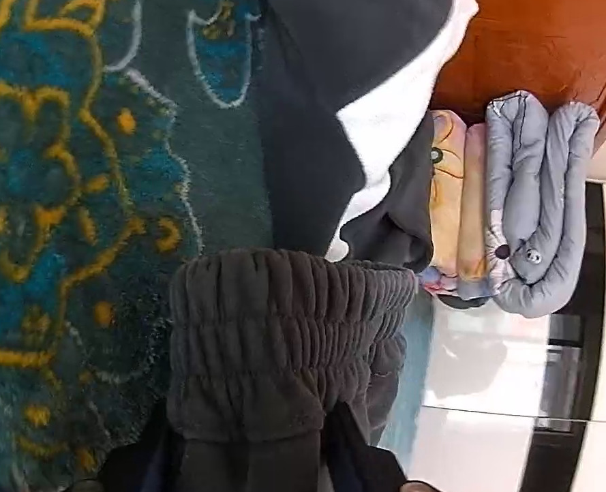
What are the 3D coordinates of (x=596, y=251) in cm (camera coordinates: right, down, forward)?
(134.8, -2.3, 157.8)

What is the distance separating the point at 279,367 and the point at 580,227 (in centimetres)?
86.5

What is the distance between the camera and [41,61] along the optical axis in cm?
8.3

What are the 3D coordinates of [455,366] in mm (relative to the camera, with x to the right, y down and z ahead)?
(683, 507, 1706)

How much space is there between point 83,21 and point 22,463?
0.394 feet

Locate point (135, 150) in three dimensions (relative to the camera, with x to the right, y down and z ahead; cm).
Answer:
(-5.1, -3.1, 12.2)

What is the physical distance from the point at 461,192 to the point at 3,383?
94.1 centimetres

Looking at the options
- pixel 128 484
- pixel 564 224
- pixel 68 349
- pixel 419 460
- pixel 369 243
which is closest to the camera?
pixel 128 484

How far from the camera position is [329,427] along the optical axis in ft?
0.356

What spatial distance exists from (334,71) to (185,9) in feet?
0.257

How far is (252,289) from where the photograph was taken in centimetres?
10.7

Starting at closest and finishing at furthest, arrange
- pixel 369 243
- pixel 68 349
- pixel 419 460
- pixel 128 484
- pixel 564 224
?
pixel 128 484, pixel 68 349, pixel 369 243, pixel 564 224, pixel 419 460

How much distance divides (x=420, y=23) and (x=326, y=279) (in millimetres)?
154

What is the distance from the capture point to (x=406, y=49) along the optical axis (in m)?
0.193

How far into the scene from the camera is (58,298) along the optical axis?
0.302 feet

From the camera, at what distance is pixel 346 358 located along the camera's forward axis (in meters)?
0.124

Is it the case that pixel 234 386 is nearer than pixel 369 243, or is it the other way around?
pixel 234 386

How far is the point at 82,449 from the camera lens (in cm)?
9.6

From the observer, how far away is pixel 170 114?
0.138 meters

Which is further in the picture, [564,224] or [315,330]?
[564,224]

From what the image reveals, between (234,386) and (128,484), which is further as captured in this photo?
(234,386)

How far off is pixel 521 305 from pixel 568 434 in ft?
4.211

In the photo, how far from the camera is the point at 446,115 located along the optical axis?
92.3cm
